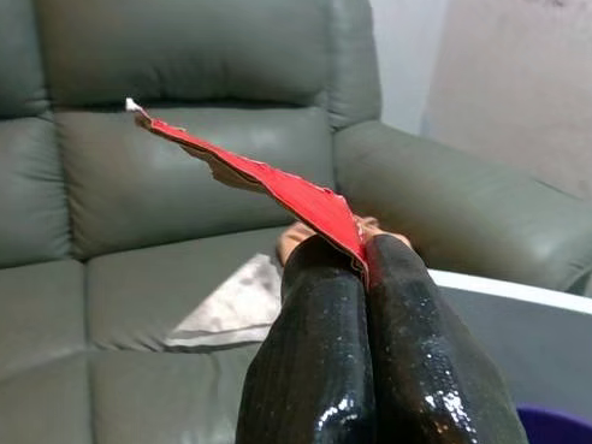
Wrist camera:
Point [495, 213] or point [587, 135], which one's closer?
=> point [495, 213]
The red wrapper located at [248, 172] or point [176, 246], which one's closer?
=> the red wrapper located at [248, 172]
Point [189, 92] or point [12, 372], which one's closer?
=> point [12, 372]
